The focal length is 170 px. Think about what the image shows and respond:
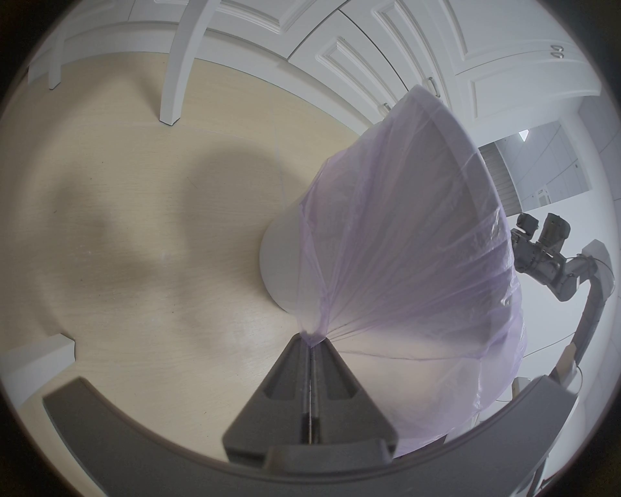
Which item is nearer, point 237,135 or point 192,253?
point 192,253

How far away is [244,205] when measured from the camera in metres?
0.236

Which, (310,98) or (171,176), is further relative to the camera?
(310,98)

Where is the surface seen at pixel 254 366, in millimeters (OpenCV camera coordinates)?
(-75, 157, 190)

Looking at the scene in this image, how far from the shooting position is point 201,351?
15.5 centimetres

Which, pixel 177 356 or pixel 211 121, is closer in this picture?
pixel 177 356

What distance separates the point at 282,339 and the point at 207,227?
0.614 feet

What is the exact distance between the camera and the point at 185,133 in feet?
0.616

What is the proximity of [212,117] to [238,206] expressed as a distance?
0.604ft

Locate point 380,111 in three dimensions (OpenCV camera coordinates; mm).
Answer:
(257, -503, 476)

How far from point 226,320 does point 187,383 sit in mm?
93

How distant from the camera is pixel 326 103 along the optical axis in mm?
440

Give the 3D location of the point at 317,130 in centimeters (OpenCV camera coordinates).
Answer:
(2.0, -34.0, 42.0)

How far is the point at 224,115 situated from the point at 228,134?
5.5cm

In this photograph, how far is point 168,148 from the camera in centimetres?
17.0

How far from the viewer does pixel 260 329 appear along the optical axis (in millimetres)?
210

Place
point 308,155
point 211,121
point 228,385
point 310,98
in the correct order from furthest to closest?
point 310,98 > point 308,155 > point 211,121 > point 228,385

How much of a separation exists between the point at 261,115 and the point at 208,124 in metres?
0.131

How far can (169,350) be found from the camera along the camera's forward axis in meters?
0.132

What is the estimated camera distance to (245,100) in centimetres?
27.7

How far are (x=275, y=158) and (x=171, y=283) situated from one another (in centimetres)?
27.2

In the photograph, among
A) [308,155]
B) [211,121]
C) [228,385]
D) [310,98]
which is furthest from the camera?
[310,98]

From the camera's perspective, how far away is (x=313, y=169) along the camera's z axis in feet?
1.192
